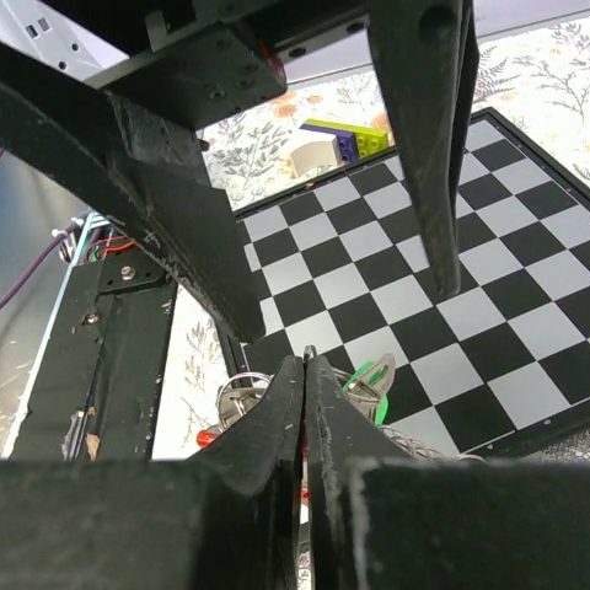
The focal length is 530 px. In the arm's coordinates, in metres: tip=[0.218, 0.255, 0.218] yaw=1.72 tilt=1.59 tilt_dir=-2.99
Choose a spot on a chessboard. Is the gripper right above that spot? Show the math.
Chessboard: at (580, 328)
Spot straight below the gripper: (395, 566)
Offset right in the image ≈ 0.137 m
Offset up in the image ≈ 0.130 m
Image right, in the arm's axes = (cos(yaw), sin(yaw)) = (cos(1.72), sin(1.72)) = (-0.149, 0.989)
Image up, in the arm's axes = (-sin(yaw), cos(yaw)) = (-0.989, -0.149)
Move = offset right × image right + offset up × image up = 0.137 × (-0.149, 0.989) + 0.130 × (-0.989, -0.149) = (-0.149, 0.116) m
Goal = tip + move = (0.218, 0.255) + (-0.149, 0.116) = (0.069, 0.371) m
Length of the move = √((-0.149)² + 0.116²) = 0.189 m
Lined up (within 0.02 m)? 0.189 ≥ 0.02, so no
